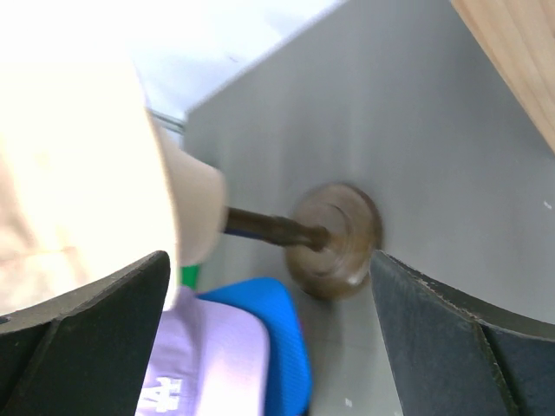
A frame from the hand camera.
**Which one is more distant from the lens: pixel (258, 31) or pixel (255, 310)?**
Looks like pixel (258, 31).

**How far is pixel (258, 31) away from pixel (333, 79)? Round it.**
About 8 inches apart.

**Would you say pixel (544, 169) lies more than 5.8 inches from where the camera is? Return a boolean.**
True

**Next, the distance between pixel (544, 169) and pixel (401, 295). Round it.**
The distance is about 11 inches.

